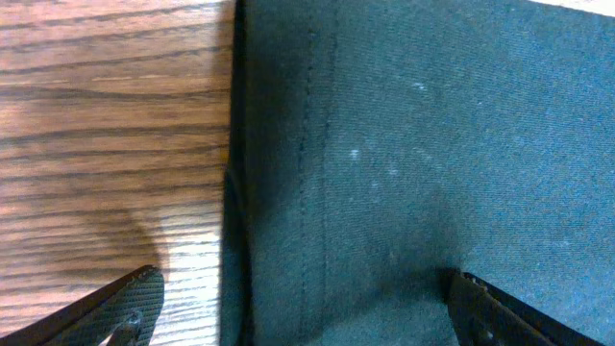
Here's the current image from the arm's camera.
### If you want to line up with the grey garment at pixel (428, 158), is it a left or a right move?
right

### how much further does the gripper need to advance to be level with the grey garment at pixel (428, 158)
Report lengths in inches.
0.8

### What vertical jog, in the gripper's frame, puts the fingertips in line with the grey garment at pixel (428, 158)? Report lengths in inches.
up by 1.3

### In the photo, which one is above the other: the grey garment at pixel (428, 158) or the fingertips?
the grey garment at pixel (428, 158)

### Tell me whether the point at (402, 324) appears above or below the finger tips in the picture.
below

